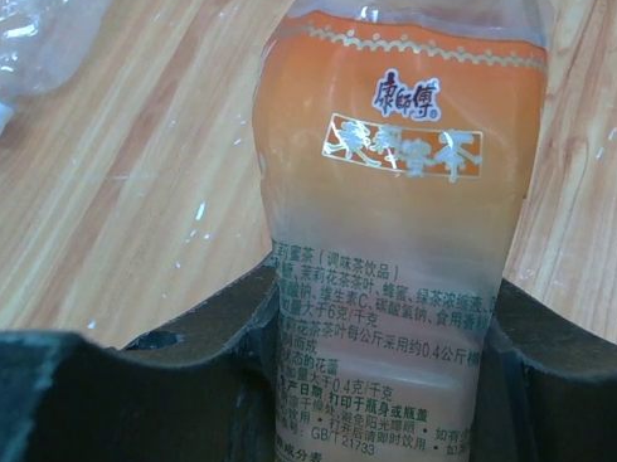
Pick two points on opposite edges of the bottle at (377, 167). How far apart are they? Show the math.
Actual size ≈ 4.1 cm
Edges: (260, 167), (532, 167)
Size in the image = 532 − 260 = 272 px
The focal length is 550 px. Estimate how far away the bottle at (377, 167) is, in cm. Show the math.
Depth = focal length × actual size ÷ size in the image = 550 × 4.1 ÷ 272 = 8.3 cm
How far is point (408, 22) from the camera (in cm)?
8.1
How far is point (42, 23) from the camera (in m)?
0.272
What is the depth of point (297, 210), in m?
0.082
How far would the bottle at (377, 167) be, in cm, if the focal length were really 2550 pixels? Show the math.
Depth = focal length × actual size ÷ size in the image = 2550 × 4.1 ÷ 272 = 38.4 cm
